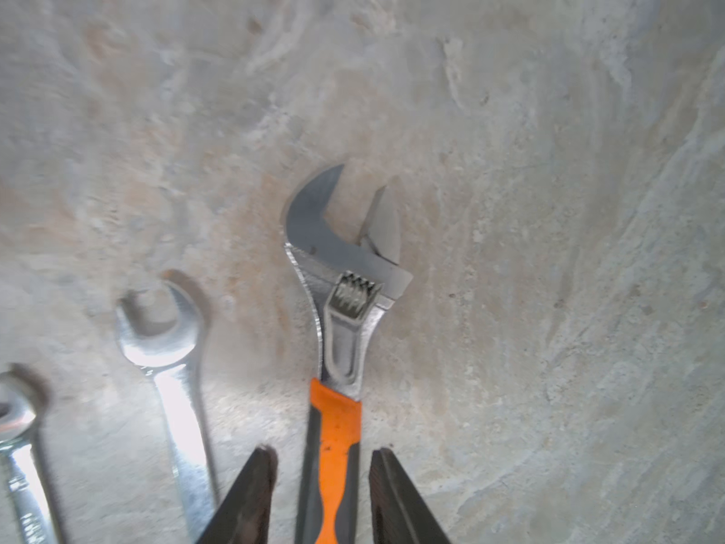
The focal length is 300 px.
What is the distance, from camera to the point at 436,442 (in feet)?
0.510

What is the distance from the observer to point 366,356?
14.0 centimetres

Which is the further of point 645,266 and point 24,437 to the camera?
point 645,266

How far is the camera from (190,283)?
0.116m

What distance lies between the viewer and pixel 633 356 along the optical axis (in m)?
0.179

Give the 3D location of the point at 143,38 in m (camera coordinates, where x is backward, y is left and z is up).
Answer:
(-0.104, 0.080, 0.079)

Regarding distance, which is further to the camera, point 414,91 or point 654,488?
point 654,488

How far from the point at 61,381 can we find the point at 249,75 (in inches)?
5.35

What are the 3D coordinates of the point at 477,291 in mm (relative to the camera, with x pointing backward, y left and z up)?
(-151, -53, -9)

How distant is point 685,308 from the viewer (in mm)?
183

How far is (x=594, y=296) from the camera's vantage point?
168mm

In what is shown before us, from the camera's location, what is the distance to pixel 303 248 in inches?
4.99

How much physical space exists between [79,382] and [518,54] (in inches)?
8.80

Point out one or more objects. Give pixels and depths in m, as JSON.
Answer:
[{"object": "orange-handled adjustable wrench", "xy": [334, 424], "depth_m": 0.132}]

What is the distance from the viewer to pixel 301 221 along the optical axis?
12.5 centimetres

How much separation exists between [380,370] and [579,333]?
10.4cm

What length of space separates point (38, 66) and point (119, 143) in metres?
0.034

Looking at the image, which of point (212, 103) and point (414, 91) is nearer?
point (212, 103)
